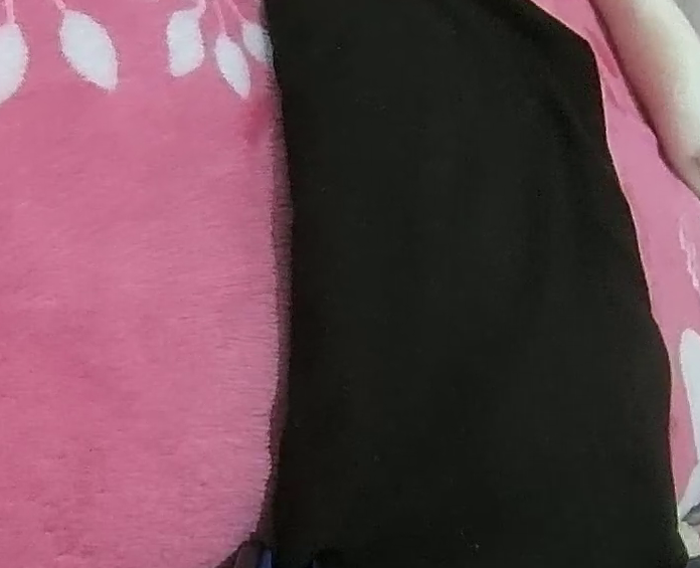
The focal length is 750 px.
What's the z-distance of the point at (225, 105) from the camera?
Approximately 18.8 centimetres.
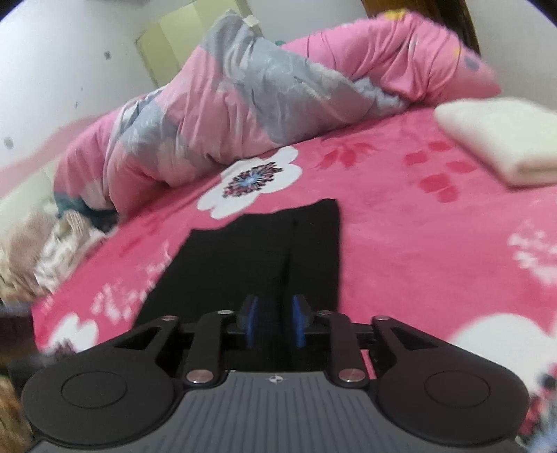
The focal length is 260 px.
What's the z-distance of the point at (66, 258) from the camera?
Approximately 55.0 centimetres.
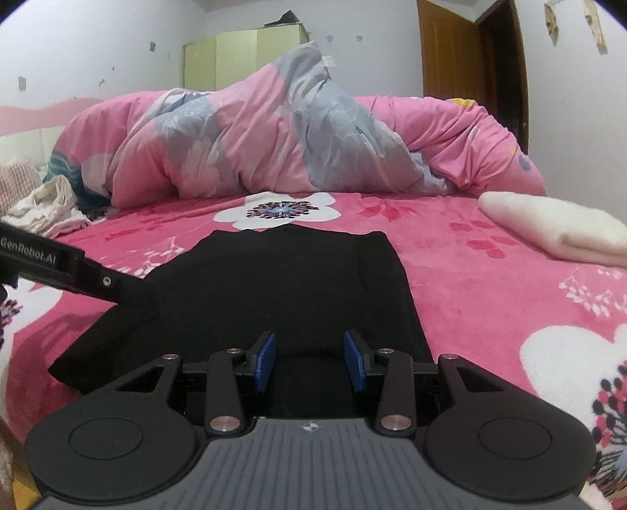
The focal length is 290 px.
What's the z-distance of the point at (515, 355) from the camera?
Approximately 14.6 centimetres.
